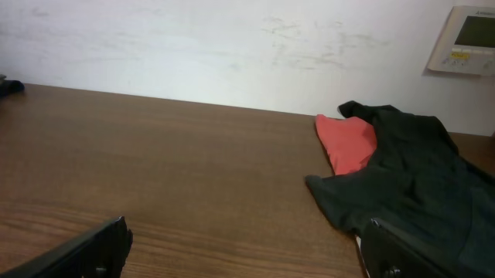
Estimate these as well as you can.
<question>Looking at the image, how far left or right of the fingertips is the dark cloth at (418, 188)? (Unit: m) Round it.</question>
<answer>Right 0.26 metres.</answer>
<question>What's the approach-axis offset to the dark cloth at (418, 188) from the fingertips? (Unit: m) Round it.</question>
<answer>0.24 metres.</answer>
